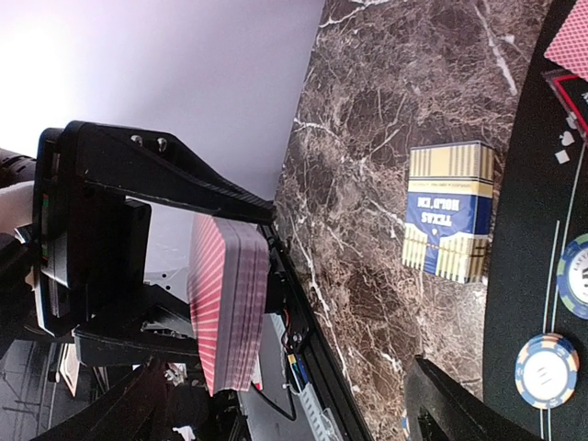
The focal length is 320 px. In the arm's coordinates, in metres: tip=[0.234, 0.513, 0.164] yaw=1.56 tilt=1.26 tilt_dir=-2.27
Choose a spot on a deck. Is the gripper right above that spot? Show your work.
Deck: pixel (231, 304)
Where the gripper would land: (514, 324)
Error right in the image ≈ -0.003 m
Error up in the image ≈ 0.026 m
Image right, in the arm's axes = (cos(yaw), sin(yaw)) = (cos(1.56), sin(1.56)) = (0.011, 1.000)
Image up, in the arm's axes = (-sin(yaw), cos(yaw)) = (-1.000, 0.011)
Move = error right * image right + error up * image up = -0.003 * (0.011, 1.000) + 0.026 * (-1.000, 0.011) = (-0.026, -0.003) m
Target = tip + move = (0.234, 0.513) + (-0.026, -0.003) = (0.208, 0.510) m
Distance to move = sqrt((-0.026)^2 + (-0.003)^2) = 0.026 m
Lined up (within 0.02 m)? 0.026 >= 0.02, so no
